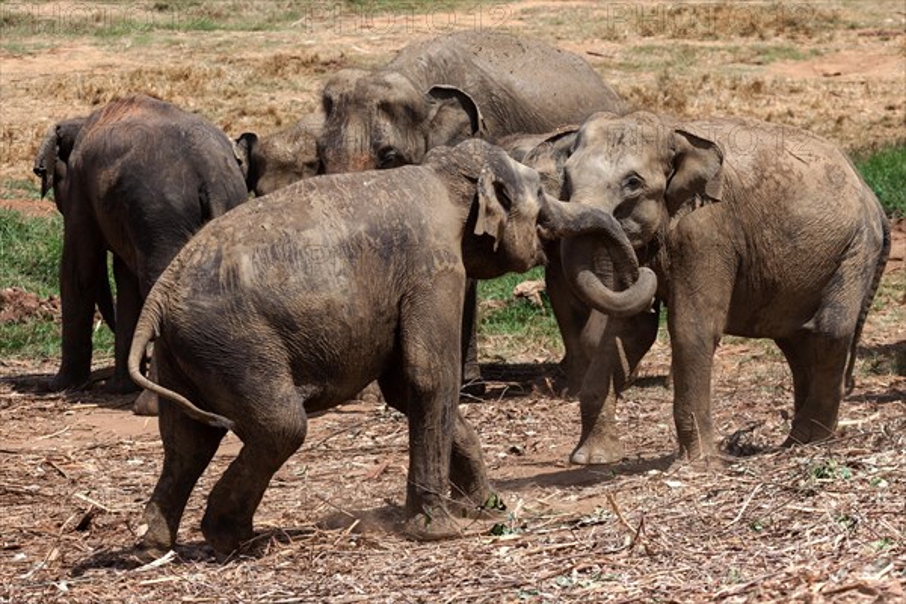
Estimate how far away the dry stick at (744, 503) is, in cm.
1442.2
